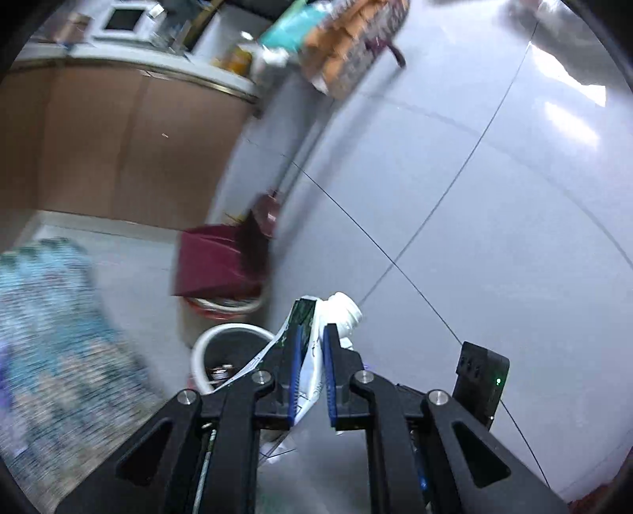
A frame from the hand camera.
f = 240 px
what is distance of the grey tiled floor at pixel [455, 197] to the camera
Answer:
0.352 metres
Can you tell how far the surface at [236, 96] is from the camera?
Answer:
0.714 metres
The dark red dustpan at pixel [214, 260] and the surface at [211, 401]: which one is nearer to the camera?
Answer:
the surface at [211, 401]
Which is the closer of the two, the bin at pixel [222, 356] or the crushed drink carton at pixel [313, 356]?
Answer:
the crushed drink carton
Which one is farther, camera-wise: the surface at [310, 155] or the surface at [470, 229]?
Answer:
the surface at [310, 155]
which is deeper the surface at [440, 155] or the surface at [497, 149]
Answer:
the surface at [440, 155]
